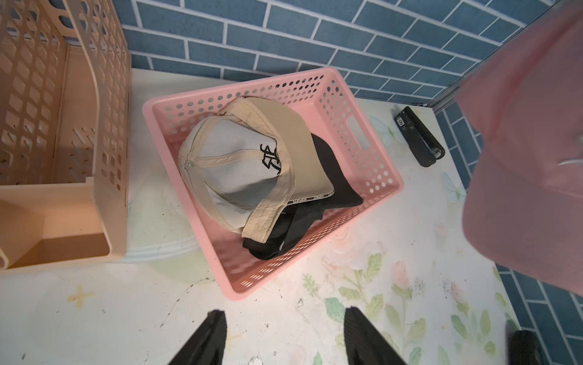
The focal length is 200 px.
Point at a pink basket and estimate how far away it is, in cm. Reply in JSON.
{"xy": [314, 92], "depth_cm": 43.3}
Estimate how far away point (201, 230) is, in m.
0.235
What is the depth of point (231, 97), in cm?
33.0
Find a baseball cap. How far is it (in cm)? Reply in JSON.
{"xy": [250, 166], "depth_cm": 29.2}
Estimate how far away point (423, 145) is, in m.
0.499
